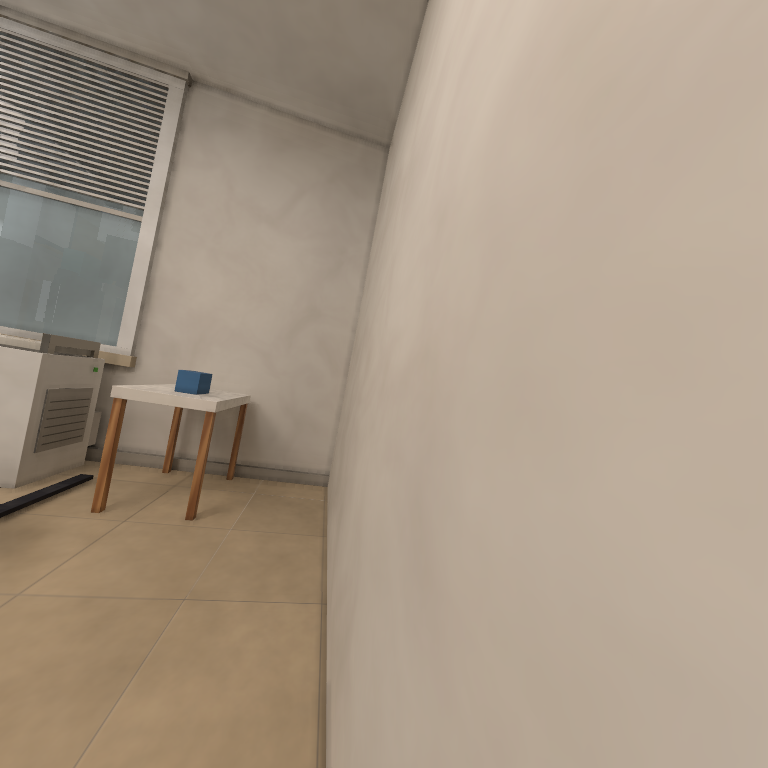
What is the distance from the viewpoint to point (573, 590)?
162 mm

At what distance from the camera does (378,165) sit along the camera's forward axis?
249.0 cm

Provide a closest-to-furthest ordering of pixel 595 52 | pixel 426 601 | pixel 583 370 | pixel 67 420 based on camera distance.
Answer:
pixel 583 370 → pixel 595 52 → pixel 426 601 → pixel 67 420

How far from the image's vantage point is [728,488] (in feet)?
0.358

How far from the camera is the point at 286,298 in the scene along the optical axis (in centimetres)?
235.7

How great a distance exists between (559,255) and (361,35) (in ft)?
8.322

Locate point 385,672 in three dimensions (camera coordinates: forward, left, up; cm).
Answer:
(41.2, -0.2, -41.6)

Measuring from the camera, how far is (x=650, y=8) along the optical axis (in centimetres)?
18.1

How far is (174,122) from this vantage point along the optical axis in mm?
2149

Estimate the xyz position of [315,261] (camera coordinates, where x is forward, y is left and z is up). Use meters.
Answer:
(2.398, 0.575, 1.029)

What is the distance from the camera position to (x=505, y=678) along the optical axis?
197mm

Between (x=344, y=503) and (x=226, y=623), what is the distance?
0.539 meters

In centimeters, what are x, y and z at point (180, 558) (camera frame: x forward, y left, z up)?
(125.1, 89.2, -76.5)

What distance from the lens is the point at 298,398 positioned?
238.5 cm

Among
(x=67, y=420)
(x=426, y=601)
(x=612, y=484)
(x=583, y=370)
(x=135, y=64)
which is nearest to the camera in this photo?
(x=612, y=484)

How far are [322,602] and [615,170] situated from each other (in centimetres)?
145.7

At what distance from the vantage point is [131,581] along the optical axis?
1.083 m

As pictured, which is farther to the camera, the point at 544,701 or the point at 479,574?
the point at 479,574

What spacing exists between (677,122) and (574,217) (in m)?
0.064

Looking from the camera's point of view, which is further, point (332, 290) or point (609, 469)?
point (332, 290)

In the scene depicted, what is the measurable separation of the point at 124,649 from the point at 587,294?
1388mm

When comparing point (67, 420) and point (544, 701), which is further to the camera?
point (67, 420)

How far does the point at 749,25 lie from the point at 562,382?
18.0 centimetres
